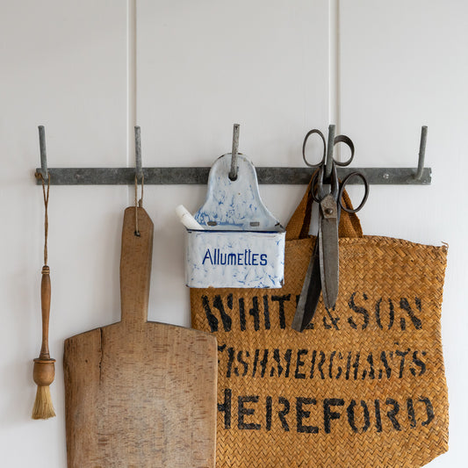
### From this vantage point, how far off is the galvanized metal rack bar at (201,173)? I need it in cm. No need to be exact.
86 centimetres

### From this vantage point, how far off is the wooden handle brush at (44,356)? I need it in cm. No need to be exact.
85 centimetres

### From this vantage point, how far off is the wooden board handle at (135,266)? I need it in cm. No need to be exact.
85 centimetres

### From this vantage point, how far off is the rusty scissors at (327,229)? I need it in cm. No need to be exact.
83 centimetres

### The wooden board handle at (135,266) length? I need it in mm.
136 millimetres

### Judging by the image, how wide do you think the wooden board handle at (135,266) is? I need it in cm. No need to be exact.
4 centimetres

